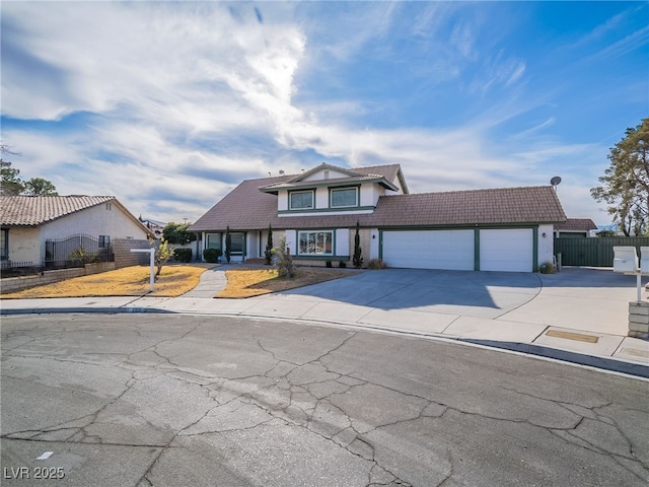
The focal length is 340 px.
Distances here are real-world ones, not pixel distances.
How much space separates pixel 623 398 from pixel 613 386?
44 cm

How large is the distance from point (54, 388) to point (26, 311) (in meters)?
9.26

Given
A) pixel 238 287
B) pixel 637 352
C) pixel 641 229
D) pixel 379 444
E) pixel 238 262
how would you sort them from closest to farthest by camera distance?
pixel 379 444, pixel 637 352, pixel 238 287, pixel 238 262, pixel 641 229

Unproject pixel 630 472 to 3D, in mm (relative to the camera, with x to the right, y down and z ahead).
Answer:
(2731, 2043, 3041)

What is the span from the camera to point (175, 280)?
17.5m

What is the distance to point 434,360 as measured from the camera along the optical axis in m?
5.99

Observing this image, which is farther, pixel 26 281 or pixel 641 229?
pixel 641 229

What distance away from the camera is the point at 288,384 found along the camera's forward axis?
4.98 meters

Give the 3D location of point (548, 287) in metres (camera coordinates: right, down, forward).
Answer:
(8.60, 1.70, 13.09)

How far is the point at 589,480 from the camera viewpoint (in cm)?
293

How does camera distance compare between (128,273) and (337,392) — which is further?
(128,273)

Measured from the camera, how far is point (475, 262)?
19.1m

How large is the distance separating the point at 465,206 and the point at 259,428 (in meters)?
19.3

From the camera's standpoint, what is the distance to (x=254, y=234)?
86.8ft

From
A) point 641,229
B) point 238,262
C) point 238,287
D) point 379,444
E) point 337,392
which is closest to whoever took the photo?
point 379,444

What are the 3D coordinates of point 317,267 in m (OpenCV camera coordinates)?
(-0.44, 1.59, 22.72)

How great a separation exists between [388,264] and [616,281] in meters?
10.8

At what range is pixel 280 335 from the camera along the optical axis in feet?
25.7

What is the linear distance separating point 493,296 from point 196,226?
23.1m

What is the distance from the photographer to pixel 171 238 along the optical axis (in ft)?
98.6

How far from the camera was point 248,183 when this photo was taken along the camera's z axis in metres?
31.8

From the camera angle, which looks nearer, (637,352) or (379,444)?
(379,444)

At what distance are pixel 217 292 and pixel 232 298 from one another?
1617 mm
